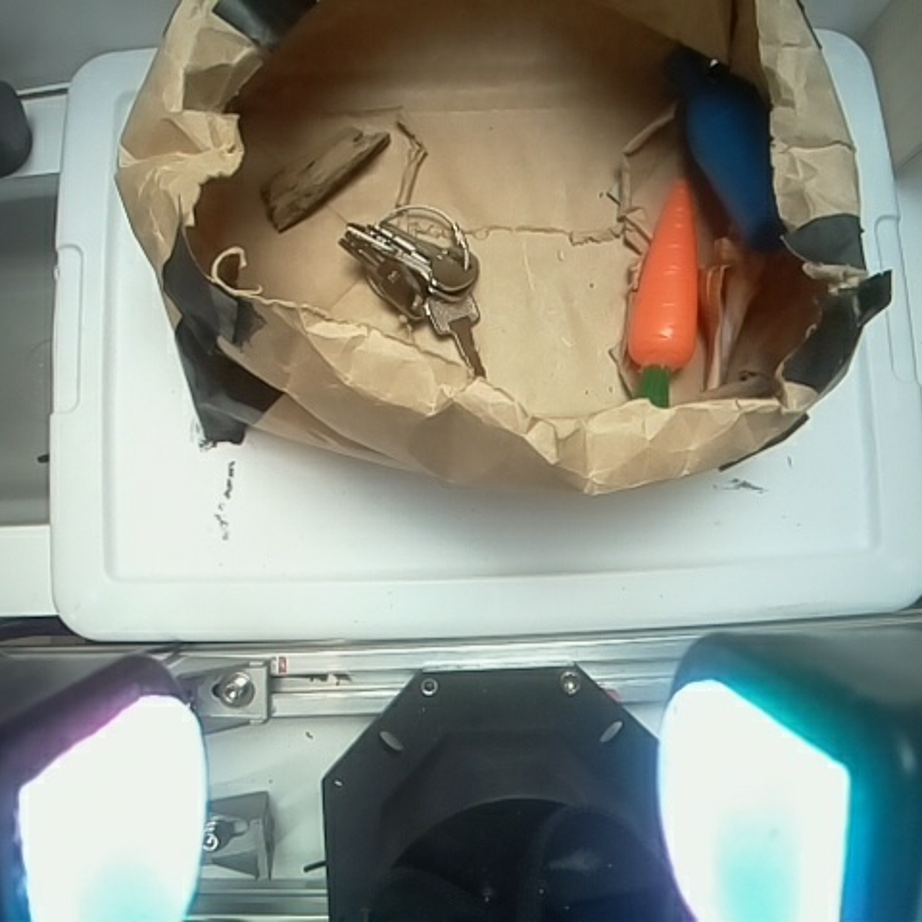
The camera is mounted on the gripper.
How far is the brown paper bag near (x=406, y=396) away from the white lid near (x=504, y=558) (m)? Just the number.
0.125
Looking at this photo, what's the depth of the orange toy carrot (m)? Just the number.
0.274
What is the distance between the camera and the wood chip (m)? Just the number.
0.300
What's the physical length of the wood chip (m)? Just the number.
0.068
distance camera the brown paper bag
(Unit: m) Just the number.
0.187
